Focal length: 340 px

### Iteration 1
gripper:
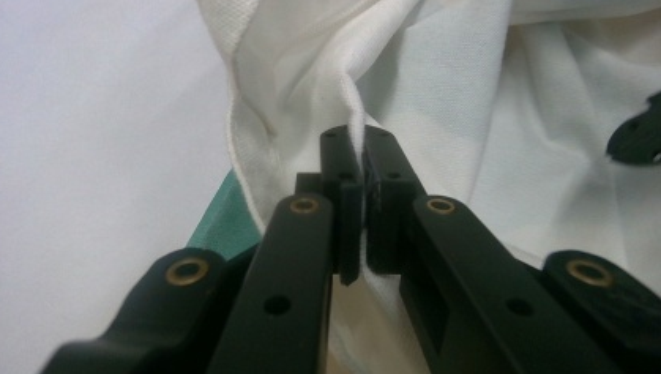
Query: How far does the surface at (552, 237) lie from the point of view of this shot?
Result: 0.143 m

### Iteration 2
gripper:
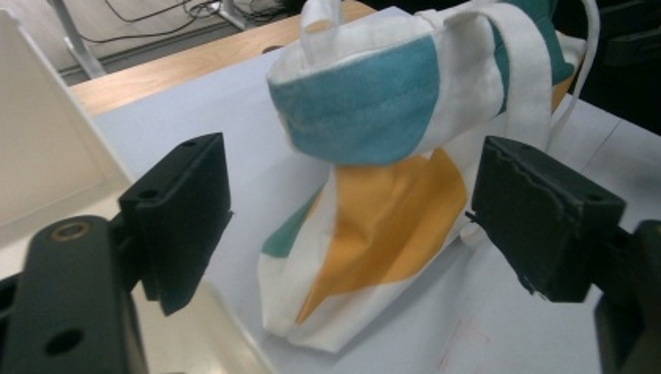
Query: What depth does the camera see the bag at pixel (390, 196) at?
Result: 0.191 m
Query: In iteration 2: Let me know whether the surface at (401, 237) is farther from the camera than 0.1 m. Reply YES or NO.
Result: YES
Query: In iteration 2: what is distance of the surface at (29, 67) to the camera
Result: 0.213 m
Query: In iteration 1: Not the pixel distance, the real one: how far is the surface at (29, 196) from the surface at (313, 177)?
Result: 0.143 m
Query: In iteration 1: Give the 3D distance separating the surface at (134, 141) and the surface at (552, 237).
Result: 0.194 m
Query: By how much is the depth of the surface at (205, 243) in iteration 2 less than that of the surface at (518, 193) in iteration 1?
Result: 0.059 m
